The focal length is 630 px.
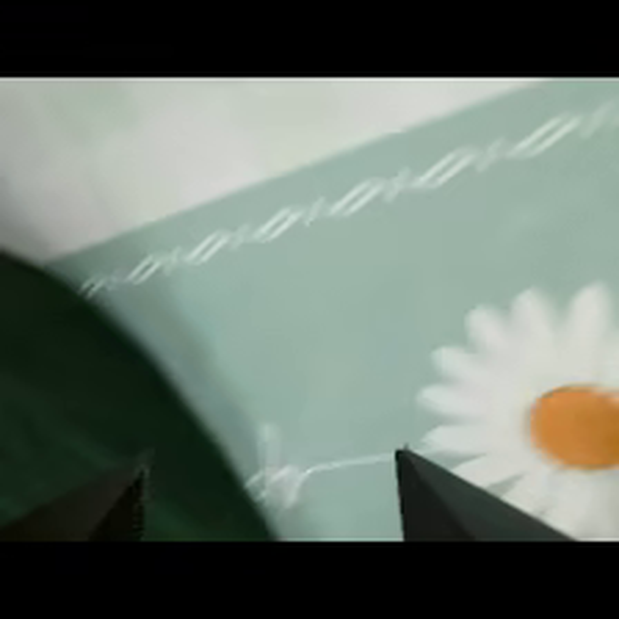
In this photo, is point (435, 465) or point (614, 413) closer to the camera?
point (435, 465)

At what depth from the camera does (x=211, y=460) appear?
330 mm

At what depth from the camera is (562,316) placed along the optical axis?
252mm

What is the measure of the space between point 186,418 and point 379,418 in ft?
0.329

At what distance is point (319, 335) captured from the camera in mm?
290

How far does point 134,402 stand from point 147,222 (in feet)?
0.296

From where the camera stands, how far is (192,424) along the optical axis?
1.079 ft

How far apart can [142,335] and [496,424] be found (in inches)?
6.85

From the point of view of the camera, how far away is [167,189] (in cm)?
28.8

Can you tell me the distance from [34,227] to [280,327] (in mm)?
134

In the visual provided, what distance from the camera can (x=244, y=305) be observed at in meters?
0.296

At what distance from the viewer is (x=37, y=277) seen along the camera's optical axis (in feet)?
1.041

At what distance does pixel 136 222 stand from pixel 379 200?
4.50 inches

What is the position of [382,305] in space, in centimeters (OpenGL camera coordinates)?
(5.0, 1.7, -27.5)

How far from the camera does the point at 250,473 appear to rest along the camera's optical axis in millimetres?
331

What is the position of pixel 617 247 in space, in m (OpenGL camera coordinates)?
(0.131, 0.036, -0.238)

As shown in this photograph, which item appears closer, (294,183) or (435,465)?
(435,465)

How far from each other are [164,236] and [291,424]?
109mm

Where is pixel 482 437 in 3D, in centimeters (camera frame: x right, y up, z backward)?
(9.5, -4.2, -28.2)

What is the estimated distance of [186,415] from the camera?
0.329 metres
